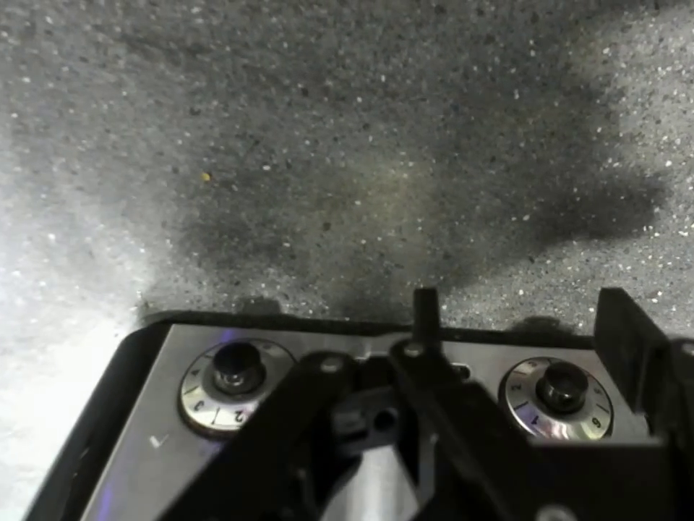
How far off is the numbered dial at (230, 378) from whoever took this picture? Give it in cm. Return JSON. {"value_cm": 21.4}
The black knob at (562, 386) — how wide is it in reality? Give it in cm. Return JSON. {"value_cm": 2.0}
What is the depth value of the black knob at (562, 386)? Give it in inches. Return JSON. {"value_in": 8.9}
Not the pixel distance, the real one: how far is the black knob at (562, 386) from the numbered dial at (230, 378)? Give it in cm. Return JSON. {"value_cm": 13.7}
